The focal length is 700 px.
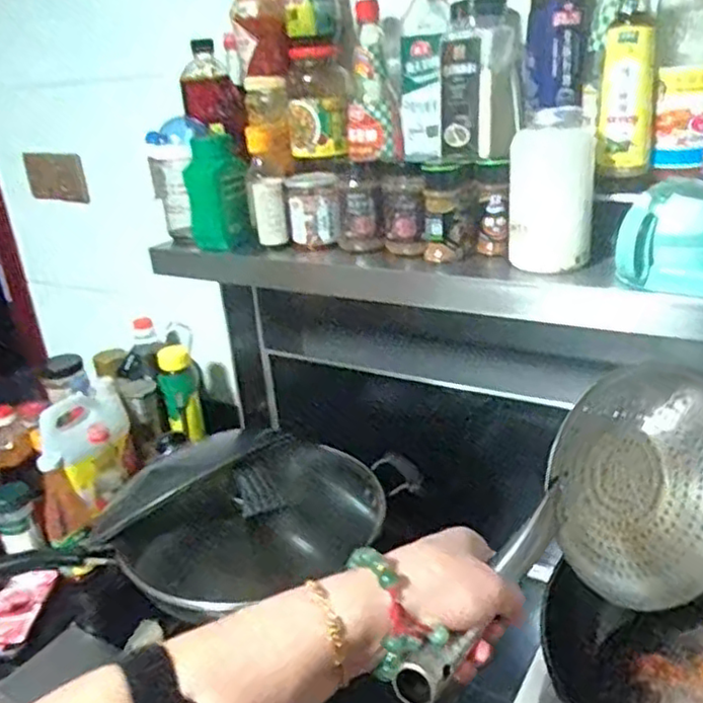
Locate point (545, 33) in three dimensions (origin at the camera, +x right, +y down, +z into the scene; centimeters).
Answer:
(20.5, -33.6, 73.8)

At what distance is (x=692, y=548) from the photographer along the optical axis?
636 mm

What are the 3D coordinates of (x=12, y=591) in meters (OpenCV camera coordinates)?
(-0.487, 0.345, 1.002)

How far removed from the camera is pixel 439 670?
0.357m

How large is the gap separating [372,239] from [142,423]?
1.939 ft

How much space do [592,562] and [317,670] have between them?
1.119 feet

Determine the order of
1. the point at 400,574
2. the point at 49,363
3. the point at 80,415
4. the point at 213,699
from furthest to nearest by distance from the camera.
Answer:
the point at 49,363 > the point at 80,415 > the point at 400,574 > the point at 213,699

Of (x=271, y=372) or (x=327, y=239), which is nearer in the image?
(x=327, y=239)

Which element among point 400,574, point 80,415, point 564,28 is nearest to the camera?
point 400,574

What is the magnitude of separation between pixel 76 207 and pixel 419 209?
87.4cm

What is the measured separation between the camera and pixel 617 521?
63.8cm

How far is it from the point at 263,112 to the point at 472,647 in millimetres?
751

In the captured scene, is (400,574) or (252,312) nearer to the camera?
(400,574)

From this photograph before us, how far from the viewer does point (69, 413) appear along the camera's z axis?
1.089m

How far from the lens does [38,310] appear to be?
60.27 inches

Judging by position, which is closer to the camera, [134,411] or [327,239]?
[327,239]

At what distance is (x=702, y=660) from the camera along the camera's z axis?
63.6 centimetres

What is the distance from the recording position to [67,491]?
3.215ft

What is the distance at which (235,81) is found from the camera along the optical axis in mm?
938

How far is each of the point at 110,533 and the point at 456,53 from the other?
2.255 feet

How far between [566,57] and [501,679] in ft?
2.153

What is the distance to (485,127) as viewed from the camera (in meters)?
0.779

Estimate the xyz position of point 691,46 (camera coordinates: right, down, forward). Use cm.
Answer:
(33.6, -30.2, 68.8)
